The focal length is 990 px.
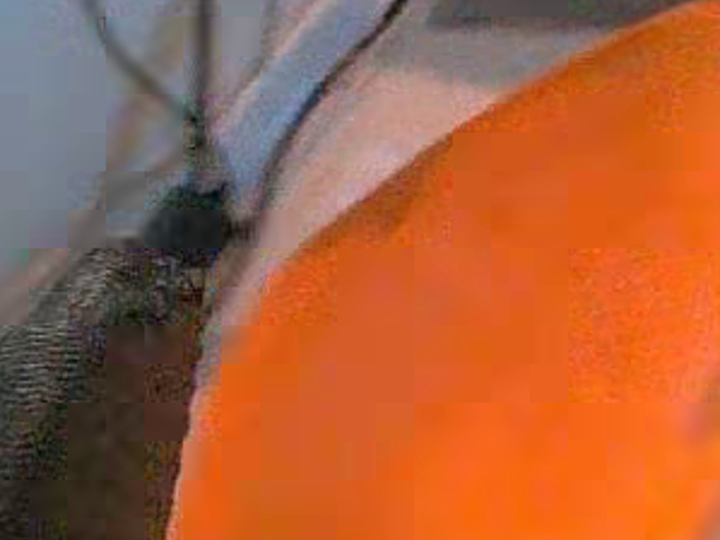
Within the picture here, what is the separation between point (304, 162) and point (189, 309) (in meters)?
0.39

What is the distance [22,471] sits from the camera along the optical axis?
7.0 centimetres

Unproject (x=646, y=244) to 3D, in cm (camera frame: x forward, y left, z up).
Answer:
(22.4, -6.7, 0.6)

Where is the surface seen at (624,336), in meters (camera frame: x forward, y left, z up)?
(0.212, -0.058, -0.015)

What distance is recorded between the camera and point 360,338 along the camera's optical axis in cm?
31.5

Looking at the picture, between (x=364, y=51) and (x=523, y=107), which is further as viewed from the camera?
(x=364, y=51)

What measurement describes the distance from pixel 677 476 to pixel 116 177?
1.290 ft

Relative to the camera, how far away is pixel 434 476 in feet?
0.79

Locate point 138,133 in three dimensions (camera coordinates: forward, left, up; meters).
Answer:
(0.508, 0.114, 0.071)

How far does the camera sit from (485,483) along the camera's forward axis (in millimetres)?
222

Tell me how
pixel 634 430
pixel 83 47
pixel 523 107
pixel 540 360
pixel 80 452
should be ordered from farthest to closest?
pixel 83 47, pixel 523 107, pixel 540 360, pixel 634 430, pixel 80 452

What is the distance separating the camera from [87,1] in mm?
483

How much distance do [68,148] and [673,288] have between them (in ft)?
1.21

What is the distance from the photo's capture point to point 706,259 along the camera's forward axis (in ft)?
0.67

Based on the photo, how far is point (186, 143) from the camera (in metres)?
0.52

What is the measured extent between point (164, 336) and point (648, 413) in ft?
0.42

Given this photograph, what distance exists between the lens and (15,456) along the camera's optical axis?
0.07 metres

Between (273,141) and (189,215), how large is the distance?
0.07 m

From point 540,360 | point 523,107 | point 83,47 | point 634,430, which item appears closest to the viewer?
point 634,430

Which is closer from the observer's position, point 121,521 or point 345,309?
point 121,521

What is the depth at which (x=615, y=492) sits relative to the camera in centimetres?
18.4

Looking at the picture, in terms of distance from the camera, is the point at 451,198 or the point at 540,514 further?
the point at 451,198

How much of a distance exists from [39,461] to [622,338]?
162 mm
